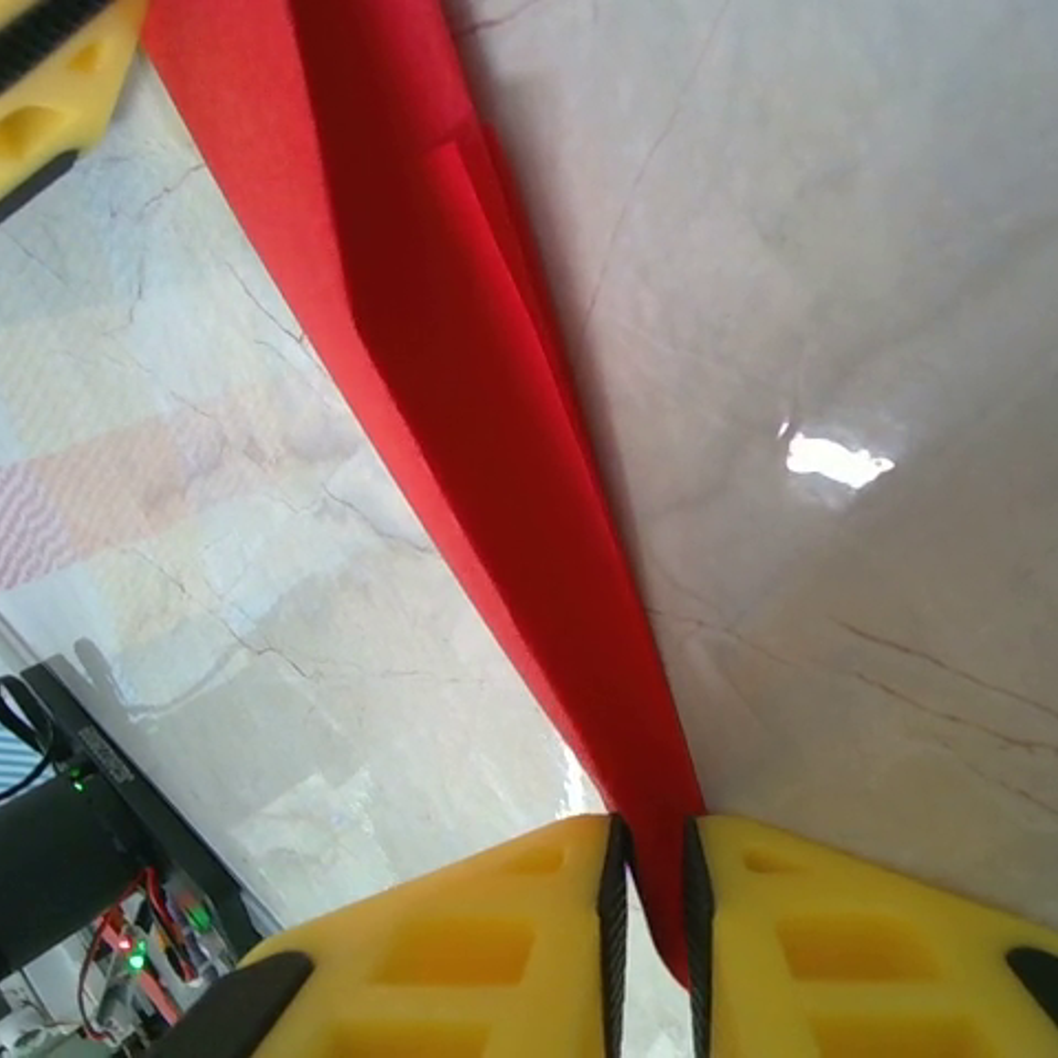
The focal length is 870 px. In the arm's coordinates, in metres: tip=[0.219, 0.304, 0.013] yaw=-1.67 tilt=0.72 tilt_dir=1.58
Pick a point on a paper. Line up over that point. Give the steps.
Paper: pixel (501, 441)
Spot straight below the gripper: (655, 858)
Offset right in the image ≈ -0.015 m
Offset up in the image ≈ 0.046 m
Image right, in the arm's axes = (cos(yaw), sin(yaw)) = (cos(-1.67), sin(-1.67)) = (-0.099, -0.995)
Image up, in the arm's axes = (-sin(yaw), cos(yaw)) = (0.995, -0.099)
Move = offset right × image right + offset up × image up = -0.015 × (-0.099, -0.995) + 0.046 × (0.995, -0.099) = (0.047, 0.010) m
Goal = tip + move = (0.219, 0.304) + (0.047, 0.010) = (0.266, 0.314) m
Length of the move = √(0.047² + 0.010²) = 0.048 m
Already lined up (within 0.02 m)? 0.048 ≥ 0.02, so no
